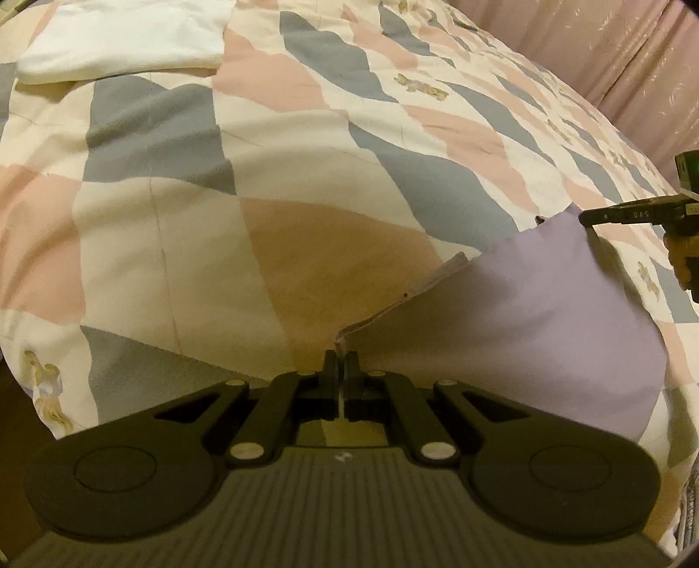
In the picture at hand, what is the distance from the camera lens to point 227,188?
221mm

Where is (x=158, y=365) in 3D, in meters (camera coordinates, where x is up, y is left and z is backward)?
(-0.051, 0.109, -0.161)

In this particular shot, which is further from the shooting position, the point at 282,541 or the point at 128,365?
the point at 128,365

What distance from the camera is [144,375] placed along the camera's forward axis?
0.510 ft

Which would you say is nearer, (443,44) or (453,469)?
(453,469)

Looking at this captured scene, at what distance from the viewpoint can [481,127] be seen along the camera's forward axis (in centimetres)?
39.5

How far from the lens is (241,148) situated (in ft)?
0.779

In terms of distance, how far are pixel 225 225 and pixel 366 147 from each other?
0.152 m

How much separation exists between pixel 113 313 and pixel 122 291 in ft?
0.053

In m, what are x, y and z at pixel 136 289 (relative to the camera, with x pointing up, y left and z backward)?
(-0.007, 0.133, -0.176)

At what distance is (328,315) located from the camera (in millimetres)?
202

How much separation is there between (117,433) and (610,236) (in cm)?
60.0

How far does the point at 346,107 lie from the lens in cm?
31.8

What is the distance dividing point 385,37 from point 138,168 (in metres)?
0.537

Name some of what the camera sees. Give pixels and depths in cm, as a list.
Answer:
- checkered quilt [305,244]: 21.7 cm

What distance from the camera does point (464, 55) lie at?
1.980 feet

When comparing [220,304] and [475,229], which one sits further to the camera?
[475,229]

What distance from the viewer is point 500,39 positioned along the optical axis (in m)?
1.347
